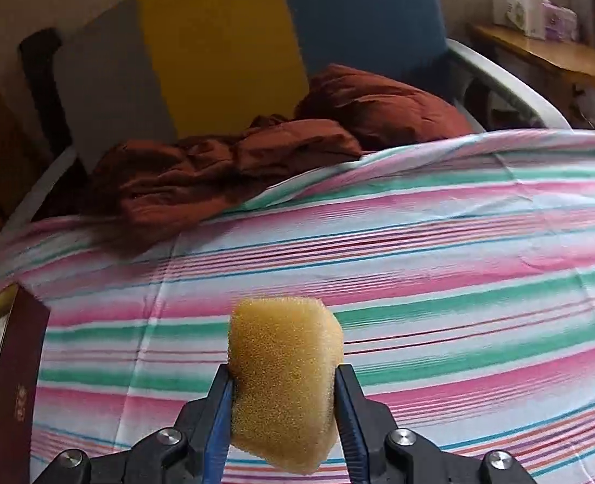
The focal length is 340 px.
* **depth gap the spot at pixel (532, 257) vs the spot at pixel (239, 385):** 5 inches
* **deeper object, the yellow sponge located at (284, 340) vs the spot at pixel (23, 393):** the spot at pixel (23, 393)
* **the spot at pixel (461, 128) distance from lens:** 18 inches
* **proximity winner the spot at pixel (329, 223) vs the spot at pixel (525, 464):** the spot at pixel (525, 464)
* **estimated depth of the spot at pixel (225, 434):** 3 inches
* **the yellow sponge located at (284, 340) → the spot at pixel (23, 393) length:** 11 inches
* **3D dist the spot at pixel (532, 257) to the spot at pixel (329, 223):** 7 inches
